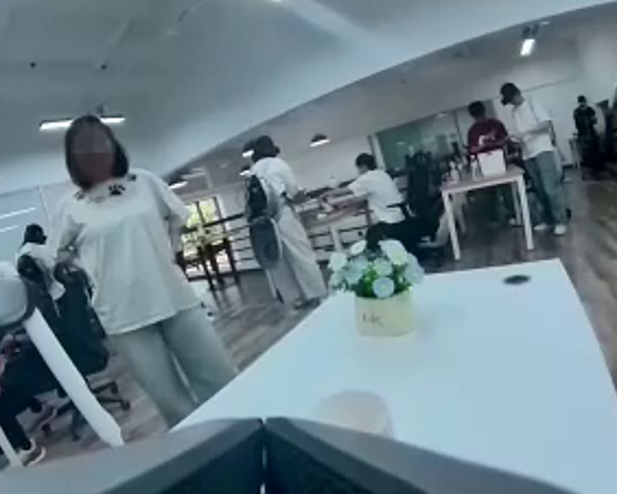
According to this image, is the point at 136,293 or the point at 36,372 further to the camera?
the point at 36,372

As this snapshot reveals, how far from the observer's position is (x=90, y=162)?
42.41 inches

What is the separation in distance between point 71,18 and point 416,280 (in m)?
4.313

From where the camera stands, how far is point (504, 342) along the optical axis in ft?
1.613

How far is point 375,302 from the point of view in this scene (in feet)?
2.024

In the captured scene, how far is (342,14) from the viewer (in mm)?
3315

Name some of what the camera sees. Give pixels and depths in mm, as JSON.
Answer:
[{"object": "cup", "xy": [355, 412], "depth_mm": 298}, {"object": "toothbrush", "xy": [75, 381], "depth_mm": 134}]

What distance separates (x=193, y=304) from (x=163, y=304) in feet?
0.422

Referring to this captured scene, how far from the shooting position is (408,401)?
1.400 feet

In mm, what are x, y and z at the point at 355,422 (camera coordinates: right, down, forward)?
(47, 162, 286)

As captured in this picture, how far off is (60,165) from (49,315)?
3631mm

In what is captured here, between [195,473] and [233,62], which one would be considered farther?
[233,62]

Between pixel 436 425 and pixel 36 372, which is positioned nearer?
pixel 436 425

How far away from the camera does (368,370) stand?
0.526 meters

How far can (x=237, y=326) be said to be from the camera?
300.7 centimetres

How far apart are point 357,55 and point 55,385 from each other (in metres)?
4.107

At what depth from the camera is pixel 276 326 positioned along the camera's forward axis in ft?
9.161

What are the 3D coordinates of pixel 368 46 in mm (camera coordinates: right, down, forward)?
(705, -2179, 3344)
